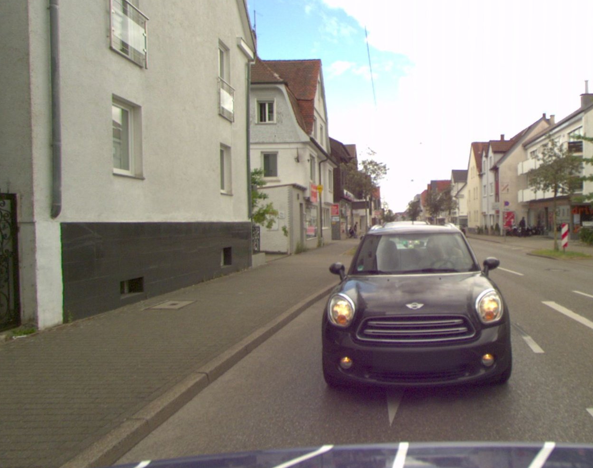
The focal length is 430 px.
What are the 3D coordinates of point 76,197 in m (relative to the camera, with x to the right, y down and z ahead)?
(-3.16, -0.56, 7.64)

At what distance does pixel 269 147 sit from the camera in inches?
964

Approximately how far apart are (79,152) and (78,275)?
191cm

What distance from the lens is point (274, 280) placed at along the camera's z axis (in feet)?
42.3

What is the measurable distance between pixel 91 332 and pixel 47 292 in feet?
2.70

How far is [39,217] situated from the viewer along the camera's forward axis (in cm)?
698

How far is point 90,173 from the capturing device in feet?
26.1

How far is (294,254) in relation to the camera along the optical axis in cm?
2178

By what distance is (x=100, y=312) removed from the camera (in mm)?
8117

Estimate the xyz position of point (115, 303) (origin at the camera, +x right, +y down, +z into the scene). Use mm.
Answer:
(-2932, 1199, 8520)

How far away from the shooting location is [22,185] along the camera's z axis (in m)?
6.77

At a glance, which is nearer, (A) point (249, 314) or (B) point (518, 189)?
(A) point (249, 314)

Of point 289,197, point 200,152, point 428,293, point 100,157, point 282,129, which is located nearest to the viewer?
point 428,293

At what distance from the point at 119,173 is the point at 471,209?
54.8m

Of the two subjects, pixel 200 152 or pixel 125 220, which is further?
pixel 200 152

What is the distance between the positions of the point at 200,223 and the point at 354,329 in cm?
852

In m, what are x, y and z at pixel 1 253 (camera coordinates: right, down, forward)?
(-3.71, 0.25, 6.91)

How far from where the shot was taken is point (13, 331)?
6.79 metres

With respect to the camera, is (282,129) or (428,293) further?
(282,129)

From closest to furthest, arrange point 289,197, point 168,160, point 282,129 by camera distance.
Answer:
1. point 168,160
2. point 289,197
3. point 282,129

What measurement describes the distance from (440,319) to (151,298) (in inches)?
283

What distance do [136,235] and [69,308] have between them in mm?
1933

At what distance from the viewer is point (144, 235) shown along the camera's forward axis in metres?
9.31
